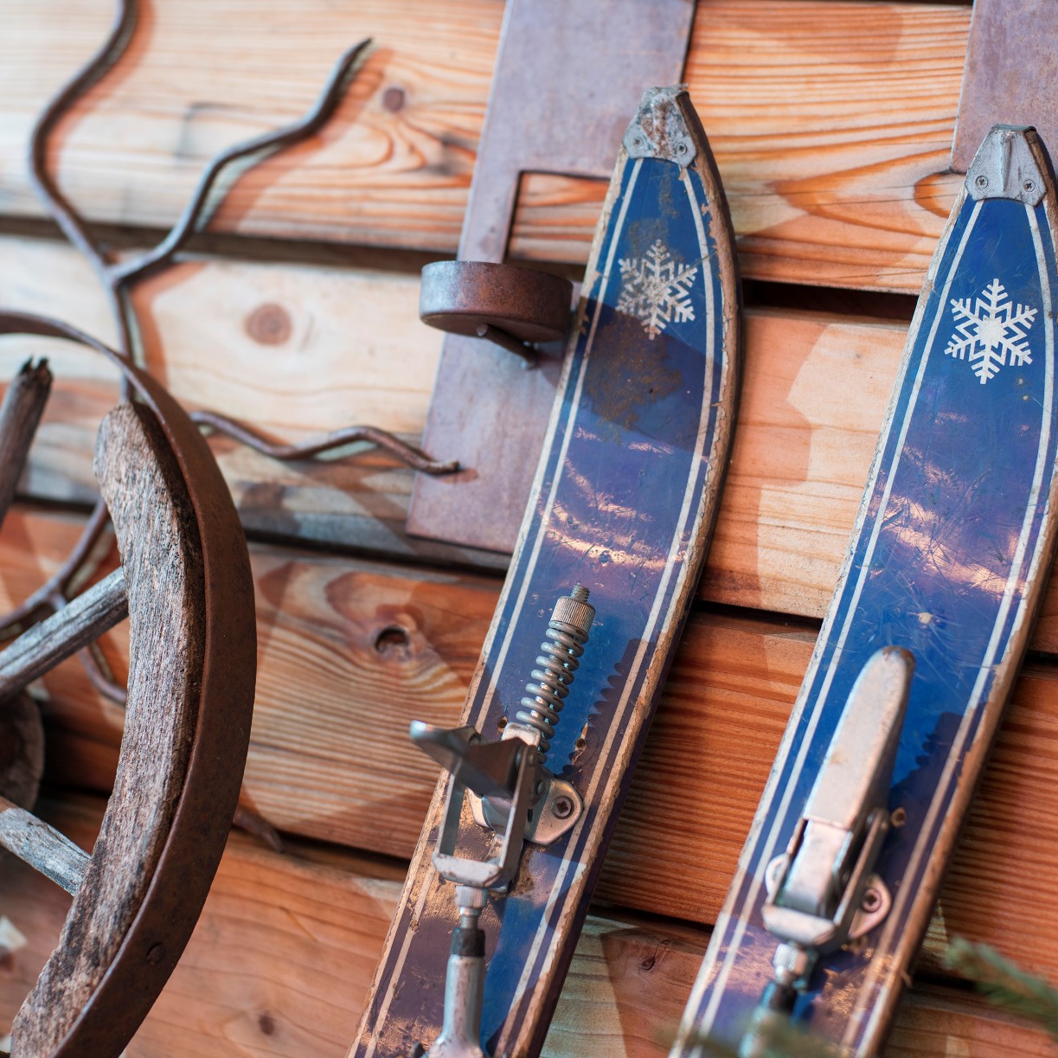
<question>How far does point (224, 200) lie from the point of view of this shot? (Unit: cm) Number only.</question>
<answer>108.7</answer>
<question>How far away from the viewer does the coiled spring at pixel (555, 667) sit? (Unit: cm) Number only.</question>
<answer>84.4</answer>
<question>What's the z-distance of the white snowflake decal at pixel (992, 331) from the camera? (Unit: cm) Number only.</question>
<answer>86.7</answer>
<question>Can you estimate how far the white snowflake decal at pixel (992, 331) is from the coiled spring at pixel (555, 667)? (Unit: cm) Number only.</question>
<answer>27.8</answer>
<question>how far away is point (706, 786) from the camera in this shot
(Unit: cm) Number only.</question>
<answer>91.0</answer>
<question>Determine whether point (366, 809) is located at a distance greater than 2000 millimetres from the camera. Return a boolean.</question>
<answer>false</answer>
